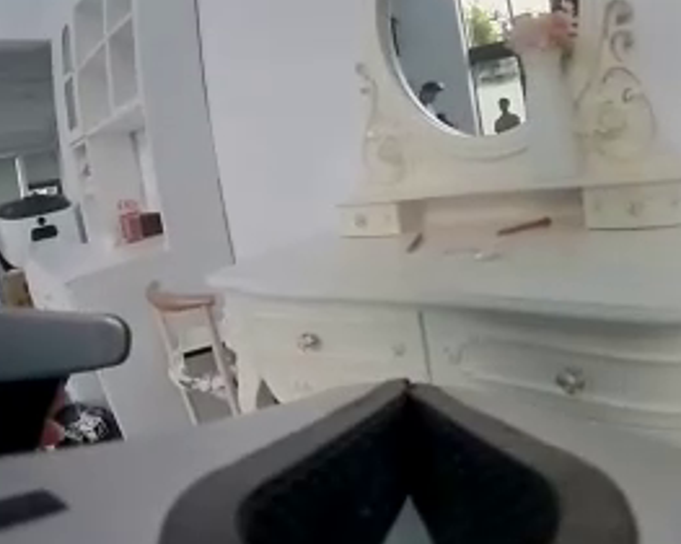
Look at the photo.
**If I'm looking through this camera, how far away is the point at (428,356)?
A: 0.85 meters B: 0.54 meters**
B

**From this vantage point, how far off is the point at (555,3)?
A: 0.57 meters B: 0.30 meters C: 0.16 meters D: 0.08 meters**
A

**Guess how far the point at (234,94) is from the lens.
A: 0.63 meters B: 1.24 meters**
B

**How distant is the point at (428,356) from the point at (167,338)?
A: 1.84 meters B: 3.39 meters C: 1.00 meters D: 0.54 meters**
C

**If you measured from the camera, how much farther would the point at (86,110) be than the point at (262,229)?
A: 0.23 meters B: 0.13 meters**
A

